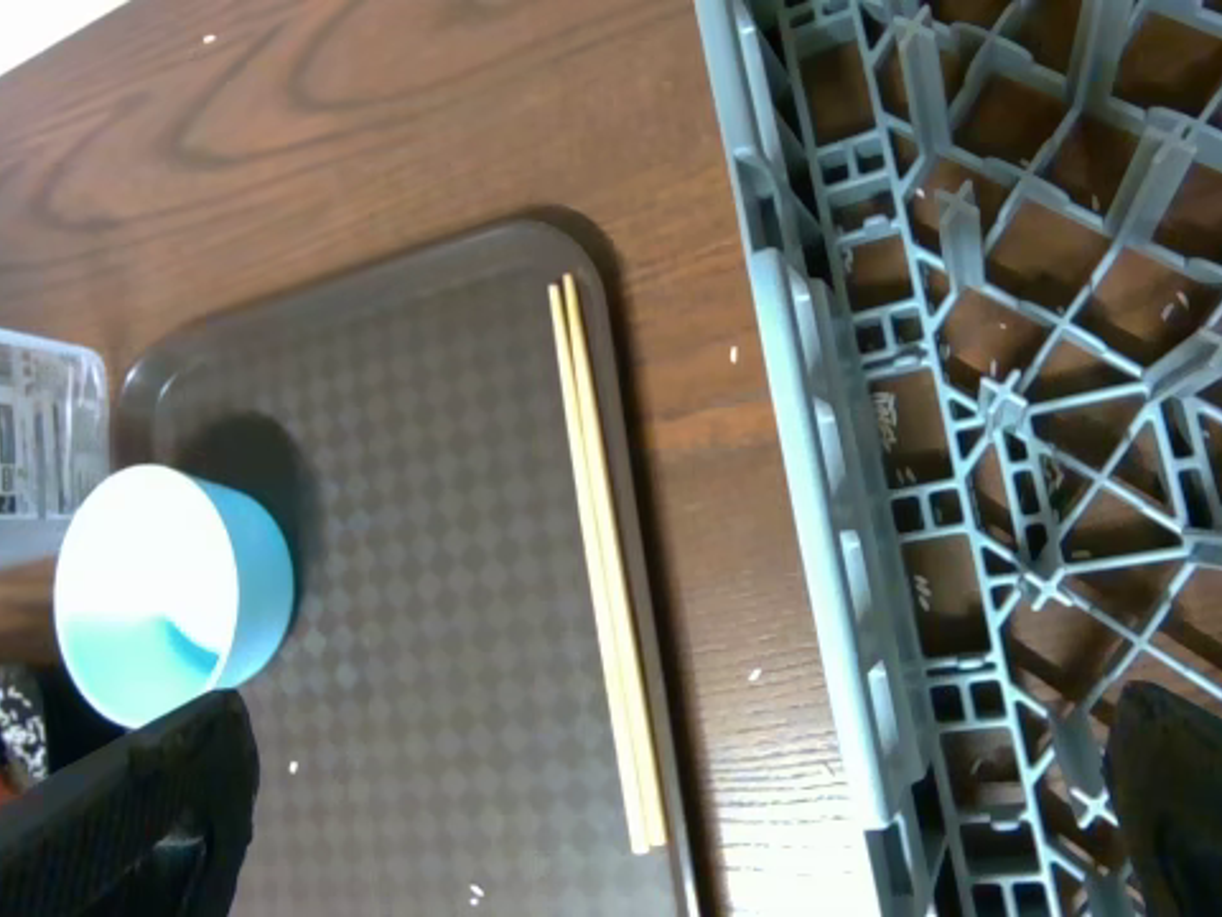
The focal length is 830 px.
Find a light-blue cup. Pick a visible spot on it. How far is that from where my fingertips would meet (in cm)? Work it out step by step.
Where the fingertips would meet: pixel (685, 758), depth ≈ 9.5 cm
Light-blue cup: pixel (176, 564), depth ≈ 42.5 cm
Ahead = object depth − fingertip depth = 42.5 − 9.5 = 33.0 cm
Right of the fingertips ≈ -26.4 cm
Down from the fingertips ≈ 2.2 cm
Total distance = √(ahead² + right² + down²) = √(33.0² + (-26.4)² + 2.2²) = 42.3 cm
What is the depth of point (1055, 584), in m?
0.273
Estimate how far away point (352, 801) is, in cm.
38.6
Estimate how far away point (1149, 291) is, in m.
0.284
